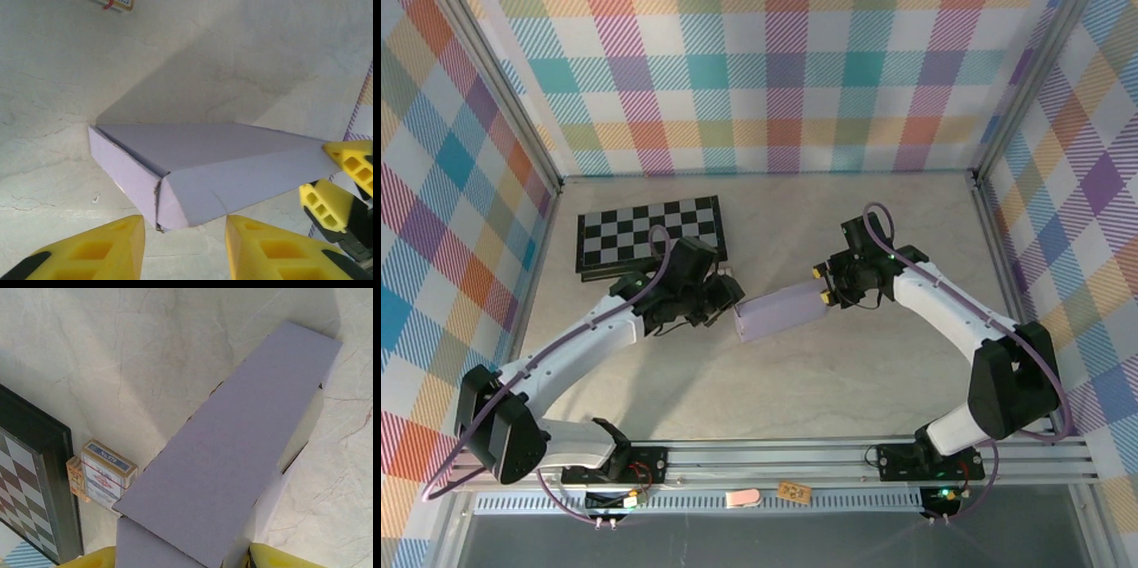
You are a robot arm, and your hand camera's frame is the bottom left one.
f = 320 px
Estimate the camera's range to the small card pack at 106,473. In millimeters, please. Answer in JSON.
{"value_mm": 316}
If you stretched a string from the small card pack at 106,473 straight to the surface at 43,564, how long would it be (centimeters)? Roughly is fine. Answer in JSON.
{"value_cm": 53}
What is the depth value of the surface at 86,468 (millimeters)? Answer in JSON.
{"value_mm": 332}
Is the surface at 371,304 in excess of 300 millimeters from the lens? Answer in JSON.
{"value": false}
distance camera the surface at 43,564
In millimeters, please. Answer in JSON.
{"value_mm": 704}
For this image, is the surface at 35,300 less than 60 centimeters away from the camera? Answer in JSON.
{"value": true}
